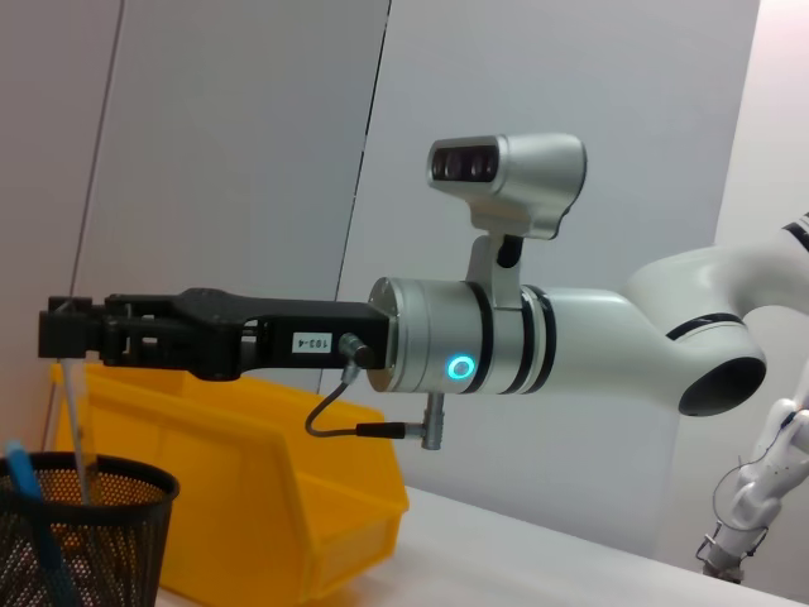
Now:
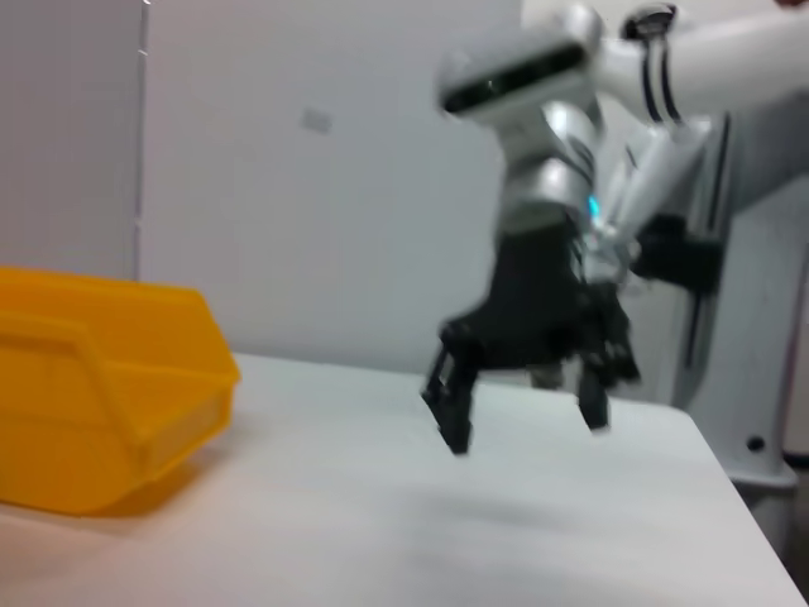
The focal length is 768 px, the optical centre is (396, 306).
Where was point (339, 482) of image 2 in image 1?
out of view
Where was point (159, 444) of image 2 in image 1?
[330, 560]
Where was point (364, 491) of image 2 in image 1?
out of view
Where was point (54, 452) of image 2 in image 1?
[235, 549]
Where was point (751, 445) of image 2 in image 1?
out of view
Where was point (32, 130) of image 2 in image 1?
[262, 253]
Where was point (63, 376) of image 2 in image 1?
[257, 476]
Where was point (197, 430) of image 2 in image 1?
[365, 554]
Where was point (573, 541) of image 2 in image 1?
out of view
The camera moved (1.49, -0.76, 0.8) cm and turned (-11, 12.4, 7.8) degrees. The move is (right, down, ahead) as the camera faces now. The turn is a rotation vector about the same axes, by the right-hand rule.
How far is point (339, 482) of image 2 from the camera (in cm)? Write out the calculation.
In image 1: out of view, so can't triangulate
Estimated depth ≈ 53.4 cm
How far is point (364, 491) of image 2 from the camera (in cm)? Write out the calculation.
In image 1: out of view, so can't triangulate
Estimated depth ≈ 52.3 cm
